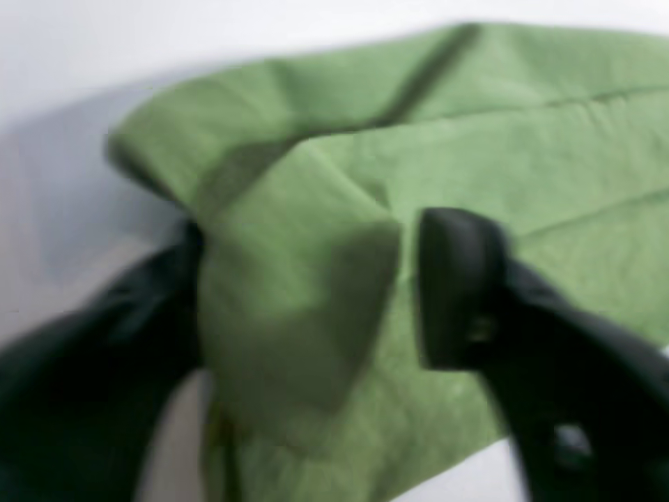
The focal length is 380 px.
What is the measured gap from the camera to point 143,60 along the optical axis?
0.360 ft

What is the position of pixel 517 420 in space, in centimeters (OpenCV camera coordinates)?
(3.8, 3.5, 7.8)

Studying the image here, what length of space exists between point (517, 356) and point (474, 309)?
0.012m

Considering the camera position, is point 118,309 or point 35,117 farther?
point 35,117

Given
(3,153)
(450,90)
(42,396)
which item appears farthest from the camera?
(450,90)

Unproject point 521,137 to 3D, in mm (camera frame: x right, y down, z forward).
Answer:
(81, -49, 164)

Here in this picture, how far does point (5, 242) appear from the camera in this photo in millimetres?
98

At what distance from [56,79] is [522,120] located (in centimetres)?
16.8

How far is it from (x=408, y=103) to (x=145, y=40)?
0.089 meters

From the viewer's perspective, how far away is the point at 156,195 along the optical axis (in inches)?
4.27

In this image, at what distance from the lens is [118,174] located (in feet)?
0.354

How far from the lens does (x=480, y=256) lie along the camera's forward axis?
0.266 ft

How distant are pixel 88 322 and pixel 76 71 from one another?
0.077m

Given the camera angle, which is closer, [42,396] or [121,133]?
[42,396]

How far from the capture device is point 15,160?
0.324 ft

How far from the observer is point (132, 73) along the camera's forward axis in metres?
0.109

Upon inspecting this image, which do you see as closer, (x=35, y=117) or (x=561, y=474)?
(x=561, y=474)

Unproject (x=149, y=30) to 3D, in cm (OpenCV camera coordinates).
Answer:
(-5.3, -6.4, 11.0)

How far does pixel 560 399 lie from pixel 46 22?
151 mm

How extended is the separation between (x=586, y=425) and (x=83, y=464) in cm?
8.6

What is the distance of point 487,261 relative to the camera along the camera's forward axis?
0.265ft

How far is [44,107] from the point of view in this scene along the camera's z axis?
10.1 cm

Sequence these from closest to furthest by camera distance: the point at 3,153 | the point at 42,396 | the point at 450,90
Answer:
the point at 42,396 < the point at 3,153 < the point at 450,90
